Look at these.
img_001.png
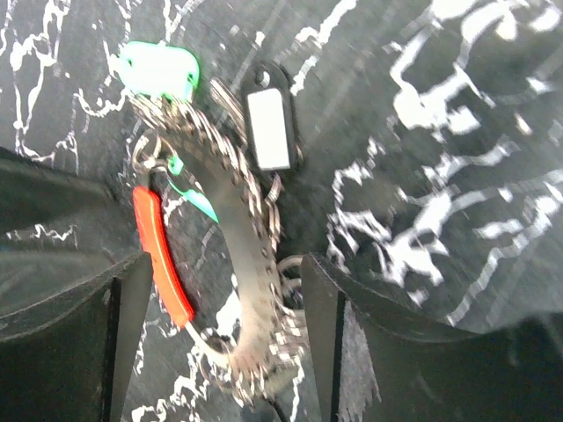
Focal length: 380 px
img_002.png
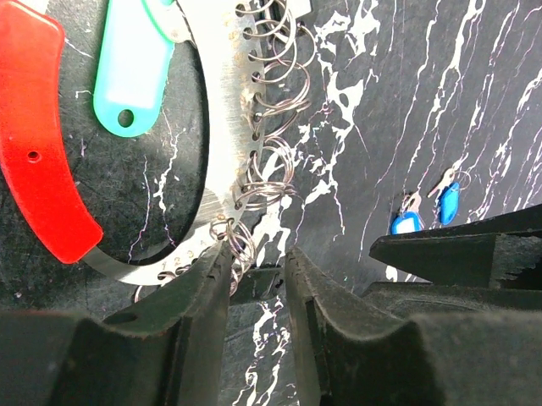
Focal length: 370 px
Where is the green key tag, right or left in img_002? left
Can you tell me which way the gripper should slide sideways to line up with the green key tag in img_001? left
